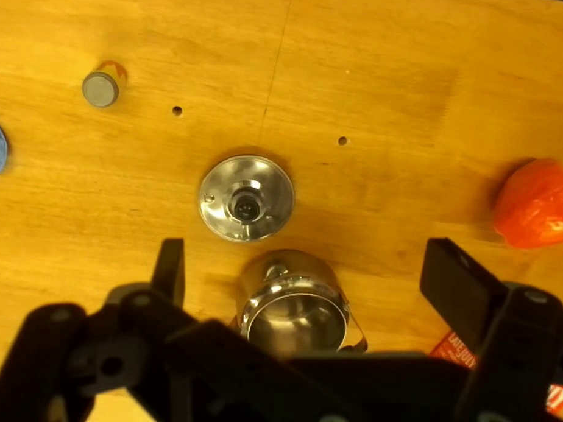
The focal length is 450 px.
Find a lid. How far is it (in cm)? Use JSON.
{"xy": [99, 86], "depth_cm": 35.2}
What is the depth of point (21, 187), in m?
0.448
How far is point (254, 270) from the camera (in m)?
0.471
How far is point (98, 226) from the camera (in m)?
0.467
